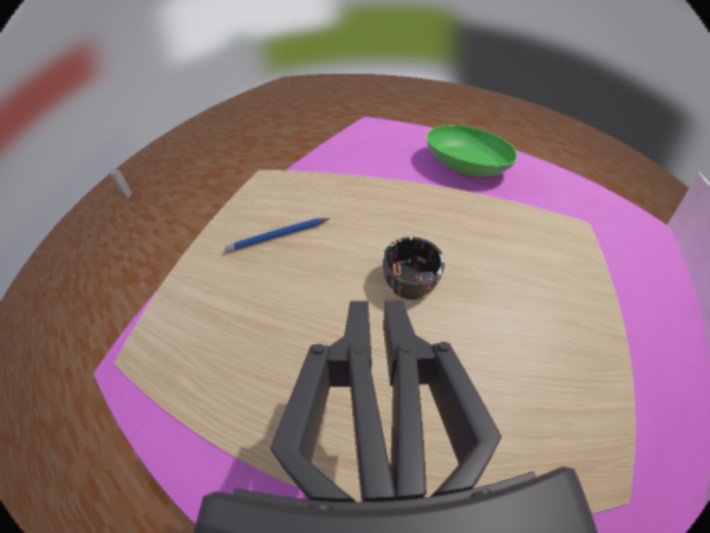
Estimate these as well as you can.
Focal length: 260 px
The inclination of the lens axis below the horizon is 50°.
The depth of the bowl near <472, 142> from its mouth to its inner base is 32 millimetres.
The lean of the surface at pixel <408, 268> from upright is 90°.
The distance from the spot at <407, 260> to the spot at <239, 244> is 186 millimetres.
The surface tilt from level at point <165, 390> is 0°.
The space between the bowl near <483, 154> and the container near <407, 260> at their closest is 161 millimetres.
